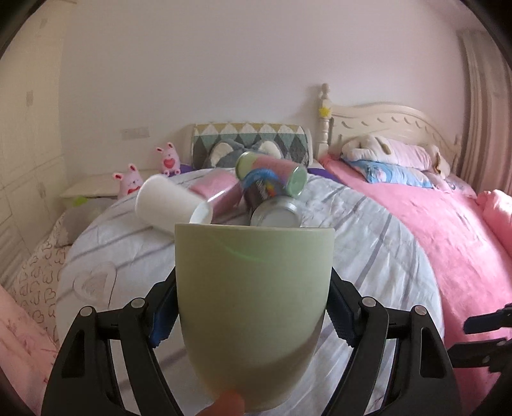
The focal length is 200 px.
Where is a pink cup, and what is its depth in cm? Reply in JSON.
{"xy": [219, 187], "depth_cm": 27.4}
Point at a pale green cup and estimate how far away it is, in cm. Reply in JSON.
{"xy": [253, 288], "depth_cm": 6.6}
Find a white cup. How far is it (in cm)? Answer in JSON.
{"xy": [164, 204], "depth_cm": 21.9}
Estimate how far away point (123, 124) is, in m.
1.142
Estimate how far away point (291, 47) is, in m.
0.928
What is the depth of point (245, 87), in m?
1.069
